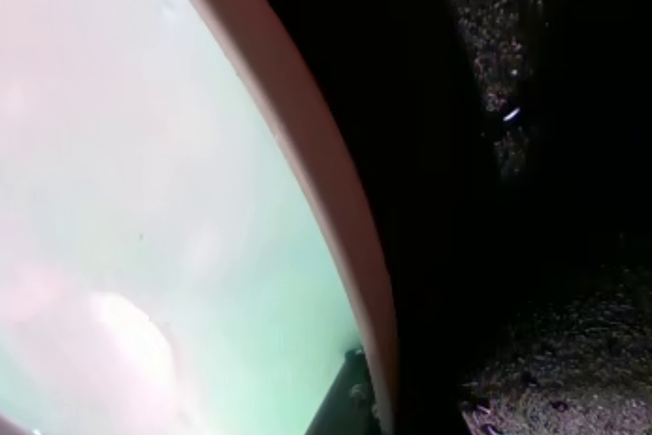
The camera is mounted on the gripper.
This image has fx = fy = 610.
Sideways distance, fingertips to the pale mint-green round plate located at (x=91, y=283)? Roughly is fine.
0.06 m to the left
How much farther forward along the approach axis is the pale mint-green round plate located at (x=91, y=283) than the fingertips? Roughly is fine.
0.04 m
